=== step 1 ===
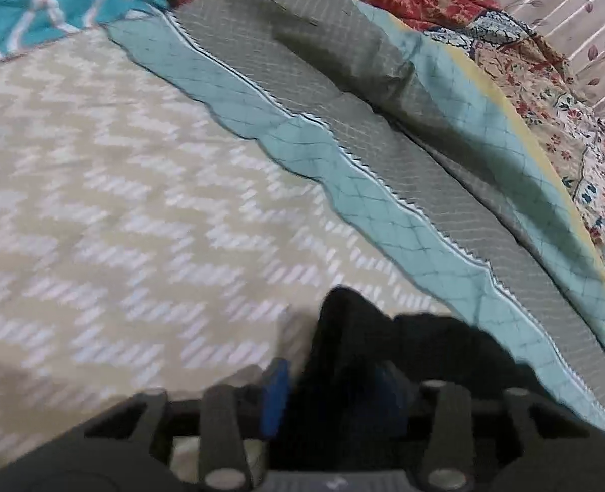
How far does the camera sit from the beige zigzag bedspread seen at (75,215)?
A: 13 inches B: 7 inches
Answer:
B
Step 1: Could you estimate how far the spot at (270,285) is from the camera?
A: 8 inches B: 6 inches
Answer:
A
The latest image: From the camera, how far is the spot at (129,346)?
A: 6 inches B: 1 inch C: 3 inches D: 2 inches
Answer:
A
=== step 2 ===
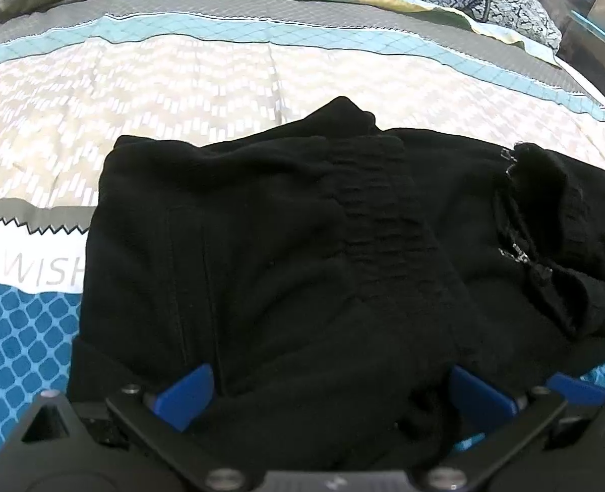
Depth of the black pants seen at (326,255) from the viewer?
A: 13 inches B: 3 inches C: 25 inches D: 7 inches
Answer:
D
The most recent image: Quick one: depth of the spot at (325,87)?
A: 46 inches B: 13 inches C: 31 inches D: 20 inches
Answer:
B
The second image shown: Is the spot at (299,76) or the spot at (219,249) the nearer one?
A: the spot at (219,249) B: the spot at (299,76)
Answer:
A
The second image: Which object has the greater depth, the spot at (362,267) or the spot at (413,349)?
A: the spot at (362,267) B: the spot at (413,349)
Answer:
A
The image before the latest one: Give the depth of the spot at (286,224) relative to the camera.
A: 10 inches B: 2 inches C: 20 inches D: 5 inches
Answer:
A
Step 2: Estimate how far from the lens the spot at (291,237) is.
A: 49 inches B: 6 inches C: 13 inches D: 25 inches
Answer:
B
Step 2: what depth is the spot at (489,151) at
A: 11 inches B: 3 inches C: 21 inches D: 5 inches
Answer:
A
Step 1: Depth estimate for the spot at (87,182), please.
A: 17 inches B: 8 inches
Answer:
B
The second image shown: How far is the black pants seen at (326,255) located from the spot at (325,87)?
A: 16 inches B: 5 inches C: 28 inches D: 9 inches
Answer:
D
